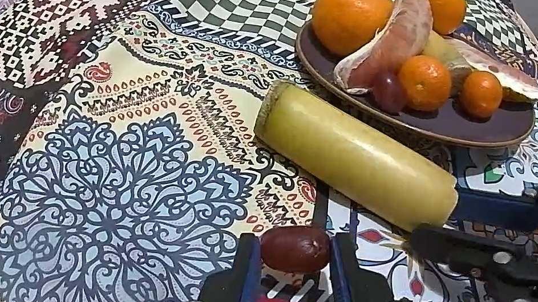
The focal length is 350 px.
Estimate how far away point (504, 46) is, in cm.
36.8
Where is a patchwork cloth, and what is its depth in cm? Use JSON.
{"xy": [92, 170], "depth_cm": 14.2}
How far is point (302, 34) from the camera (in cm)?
24.8
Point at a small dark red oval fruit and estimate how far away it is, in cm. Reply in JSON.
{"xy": [298, 249], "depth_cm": 11.7}
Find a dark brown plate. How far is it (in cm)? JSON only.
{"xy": [510, 123], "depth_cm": 22.2}
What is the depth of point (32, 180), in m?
0.124
